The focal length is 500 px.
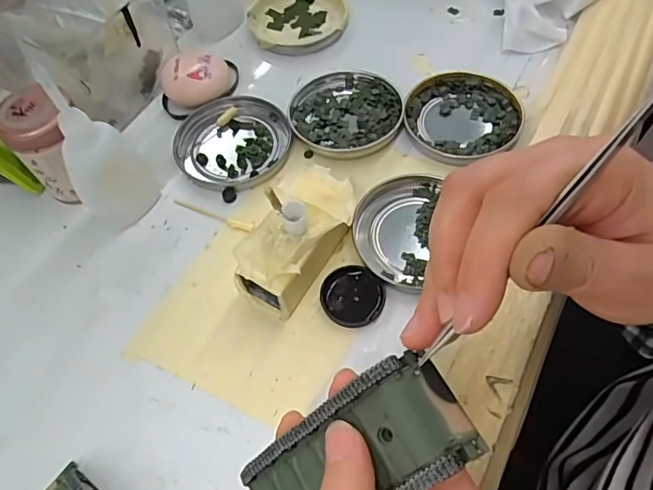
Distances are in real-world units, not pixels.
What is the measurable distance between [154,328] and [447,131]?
0.23 m

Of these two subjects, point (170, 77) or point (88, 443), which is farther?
point (170, 77)

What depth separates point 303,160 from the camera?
1.121 feet

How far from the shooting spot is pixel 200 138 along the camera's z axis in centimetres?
35.7

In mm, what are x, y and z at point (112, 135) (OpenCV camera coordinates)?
(-122, -63, 287)

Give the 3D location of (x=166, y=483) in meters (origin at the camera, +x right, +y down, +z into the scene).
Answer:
(-0.078, 0.116, 0.245)

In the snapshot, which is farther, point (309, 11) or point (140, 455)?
point (309, 11)

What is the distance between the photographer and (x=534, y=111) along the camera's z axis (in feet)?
1.14

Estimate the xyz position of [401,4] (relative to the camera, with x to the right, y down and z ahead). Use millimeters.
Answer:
(63, -203, 424)

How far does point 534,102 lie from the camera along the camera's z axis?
35.2 centimetres

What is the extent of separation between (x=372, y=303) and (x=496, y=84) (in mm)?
190

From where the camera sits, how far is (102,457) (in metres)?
0.25

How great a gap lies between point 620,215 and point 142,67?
32.7cm

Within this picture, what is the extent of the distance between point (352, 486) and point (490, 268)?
0.276ft

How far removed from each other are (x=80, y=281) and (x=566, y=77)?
35.7 cm

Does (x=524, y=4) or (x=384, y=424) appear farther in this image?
(x=524, y=4)

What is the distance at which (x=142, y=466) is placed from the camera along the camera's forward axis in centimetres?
24.9

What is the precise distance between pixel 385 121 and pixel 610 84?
0.17 meters

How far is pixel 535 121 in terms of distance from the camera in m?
0.34

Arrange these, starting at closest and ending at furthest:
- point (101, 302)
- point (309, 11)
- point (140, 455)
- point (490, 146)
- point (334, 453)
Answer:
point (334, 453) → point (140, 455) → point (101, 302) → point (490, 146) → point (309, 11)

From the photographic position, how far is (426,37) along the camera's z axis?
1.364 feet

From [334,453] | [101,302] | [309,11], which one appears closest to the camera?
[334,453]

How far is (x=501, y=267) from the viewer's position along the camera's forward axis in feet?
0.50
